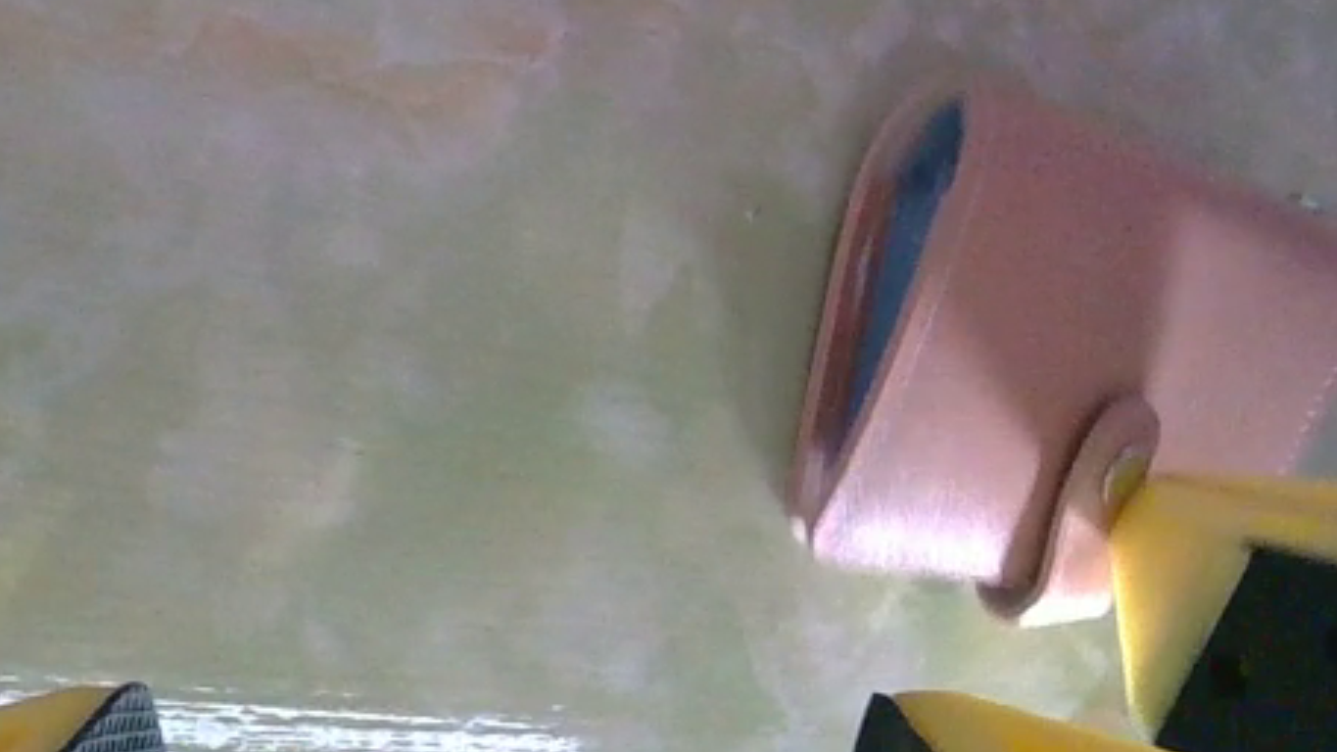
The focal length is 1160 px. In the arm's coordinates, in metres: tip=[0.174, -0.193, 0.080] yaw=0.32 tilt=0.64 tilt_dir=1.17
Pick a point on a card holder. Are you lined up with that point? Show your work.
Card holder: at (1062, 309)
Going straight down, the gripper lands at: (290, 512)
Gap right in the image ≈ 0.116 m
Gap up in the image ≈ 0.028 m
Image right, in the arm's axes = (cos(yaw), sin(yaw)) = (cos(0.32), sin(0.32)) = (0.949, 0.315)
Image up, in the arm's axes = (-sin(yaw), cos(yaw)) = (-0.315, 0.949)
Move = gap right × image right + gap up × image up = 0.116 × (0.949, 0.315) + 0.028 × (-0.315, 0.949) = (0.101, 0.063) m
New position = tip + move = (0.174, -0.193) + (0.101, 0.063) = (0.275, -0.130) m
Distance to move = √(0.101² + 0.063²) = 0.119 m
Lined up (within 0.02 m)? 0.119 ≥ 0.02, so no
